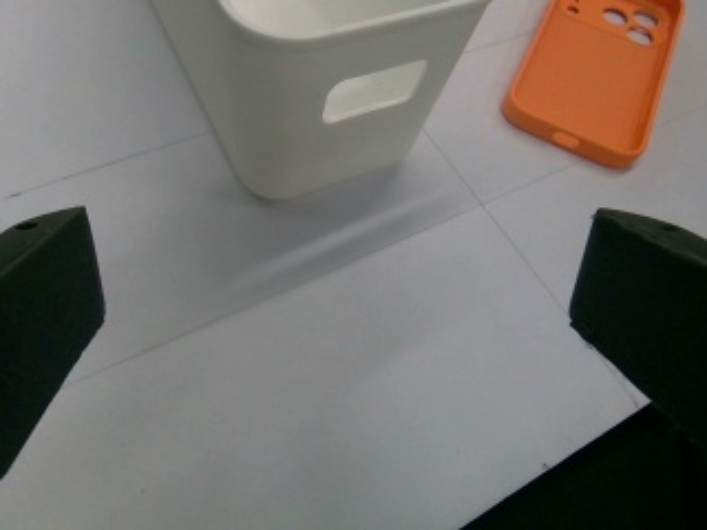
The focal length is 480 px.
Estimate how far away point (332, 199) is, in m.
0.224
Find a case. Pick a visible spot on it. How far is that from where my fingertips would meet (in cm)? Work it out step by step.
Where the fingertips would meet: at (326, 244), depth ≈ 10.8 cm
Case: at (597, 82), depth ≈ 27.6 cm
Forward = object depth - fingertip depth = 27.6 - 10.8 = 16.8 cm
Right of the fingertips ≈ 16.5 cm
Down from the fingertips ≈ -10.2 cm
Straight-line distance = √(forward² + right² + down²) = √(16.8² + 16.5² + (-10.2)²) = 25.7 cm
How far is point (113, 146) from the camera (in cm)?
22.6
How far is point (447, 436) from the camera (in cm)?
18.0
